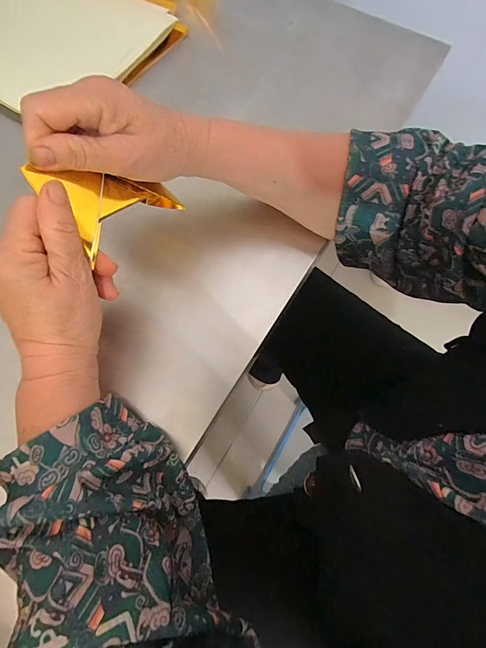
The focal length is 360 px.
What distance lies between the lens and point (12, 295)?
0.214m

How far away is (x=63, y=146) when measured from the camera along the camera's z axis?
219 mm

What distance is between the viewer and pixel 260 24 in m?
0.431

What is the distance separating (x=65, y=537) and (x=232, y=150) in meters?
0.275

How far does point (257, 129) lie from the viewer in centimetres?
27.2

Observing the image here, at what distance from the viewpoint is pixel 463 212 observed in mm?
257

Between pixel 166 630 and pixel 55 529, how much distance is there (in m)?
0.083

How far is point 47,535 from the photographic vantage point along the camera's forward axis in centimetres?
20.2

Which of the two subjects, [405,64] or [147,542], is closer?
[147,542]

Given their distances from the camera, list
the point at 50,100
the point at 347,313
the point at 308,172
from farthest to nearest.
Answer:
the point at 347,313, the point at 308,172, the point at 50,100

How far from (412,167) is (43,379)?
12.36 inches

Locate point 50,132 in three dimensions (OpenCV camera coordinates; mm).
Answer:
(-122, -123, 217)

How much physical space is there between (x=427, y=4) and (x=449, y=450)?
0.713 meters

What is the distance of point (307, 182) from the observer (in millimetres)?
288

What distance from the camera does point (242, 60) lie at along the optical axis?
40.8 centimetres

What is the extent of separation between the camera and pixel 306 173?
0.284 meters

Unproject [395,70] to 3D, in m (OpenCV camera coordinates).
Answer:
(0.177, -0.297, 0.403)

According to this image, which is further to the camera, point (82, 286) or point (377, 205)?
point (377, 205)

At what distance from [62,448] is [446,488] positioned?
0.750 feet

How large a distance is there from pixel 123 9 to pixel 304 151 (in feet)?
1.170

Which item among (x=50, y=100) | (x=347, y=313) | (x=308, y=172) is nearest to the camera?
(x=50, y=100)

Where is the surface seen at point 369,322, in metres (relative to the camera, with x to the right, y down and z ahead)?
(0.185, -0.007, 0.526)

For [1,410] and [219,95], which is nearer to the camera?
[1,410]
